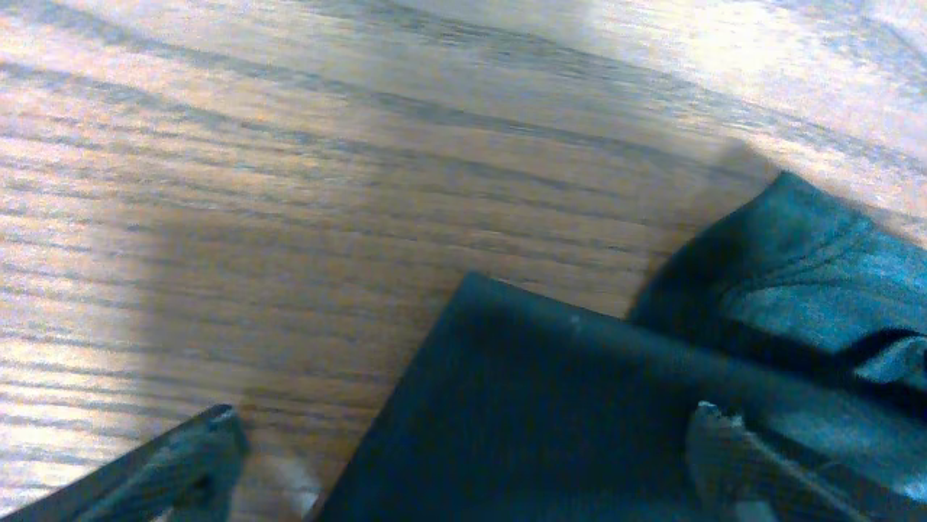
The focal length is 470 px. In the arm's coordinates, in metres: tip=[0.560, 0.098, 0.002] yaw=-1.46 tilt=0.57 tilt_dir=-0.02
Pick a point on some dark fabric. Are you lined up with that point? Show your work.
Dark fabric: pixel (580, 422)
Where the gripper would land: (459, 416)
Offset right in the image ≈ 0.028 m
Offset up in the image ≈ -0.001 m
Image right, in the arm's axes = (cos(yaw), sin(yaw)) = (cos(-1.46), sin(-1.46)) = (0.111, -0.994)
Image up, in the arm's axes = (-sin(yaw), cos(yaw)) = (0.994, 0.111)
Move = offset right × image right + offset up × image up = 0.028 × (0.111, -0.994) + (-0.001) × (0.994, 0.111) = (0.002, -0.028) m
Target = tip + move = (0.560, 0.098) + (0.002, -0.028) = (0.562, 0.070) m
Length of the move = √(0.002² + (-0.028)²) = 0.028 m
Lined up (within 0.02 m)? 0.028 ≥ 0.02, so no
